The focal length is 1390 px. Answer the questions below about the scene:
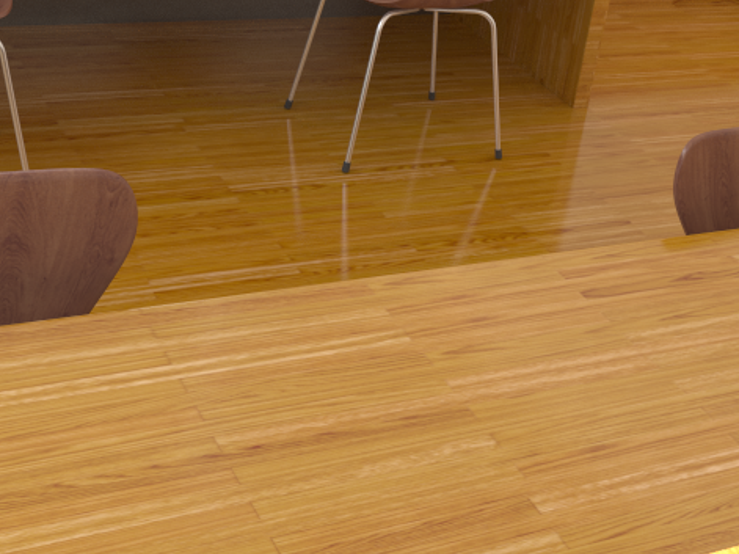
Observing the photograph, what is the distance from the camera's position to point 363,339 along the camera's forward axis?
4.85 feet

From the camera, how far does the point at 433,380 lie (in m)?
1.43

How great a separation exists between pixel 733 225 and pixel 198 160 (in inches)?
60.5

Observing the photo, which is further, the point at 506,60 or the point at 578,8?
the point at 506,60

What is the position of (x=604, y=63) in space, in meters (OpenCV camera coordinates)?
(0.70, -0.64, 4.08)

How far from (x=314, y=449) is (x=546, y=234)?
1832 mm

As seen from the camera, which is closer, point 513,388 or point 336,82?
point 513,388

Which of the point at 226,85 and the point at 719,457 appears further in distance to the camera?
the point at 226,85

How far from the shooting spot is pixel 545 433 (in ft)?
4.49

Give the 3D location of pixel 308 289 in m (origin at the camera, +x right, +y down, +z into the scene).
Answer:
(-0.07, 0.01, 1.55)

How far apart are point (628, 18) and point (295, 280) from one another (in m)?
2.16

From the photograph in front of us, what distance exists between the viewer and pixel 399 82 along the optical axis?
3.74 meters

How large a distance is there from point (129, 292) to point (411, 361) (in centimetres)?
130

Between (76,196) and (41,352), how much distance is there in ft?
0.72

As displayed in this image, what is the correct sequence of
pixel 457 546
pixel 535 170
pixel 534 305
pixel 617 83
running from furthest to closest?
1. pixel 617 83
2. pixel 535 170
3. pixel 534 305
4. pixel 457 546

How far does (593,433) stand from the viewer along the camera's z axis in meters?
1.38

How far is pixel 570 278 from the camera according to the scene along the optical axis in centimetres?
165

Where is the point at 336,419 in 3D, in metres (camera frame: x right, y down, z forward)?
(-0.03, 0.14, 1.35)

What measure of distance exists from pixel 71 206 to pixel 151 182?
1519mm

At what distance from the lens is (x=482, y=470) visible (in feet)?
4.29

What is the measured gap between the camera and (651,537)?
125cm

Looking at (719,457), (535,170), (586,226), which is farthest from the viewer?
(535,170)

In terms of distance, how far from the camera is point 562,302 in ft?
5.23
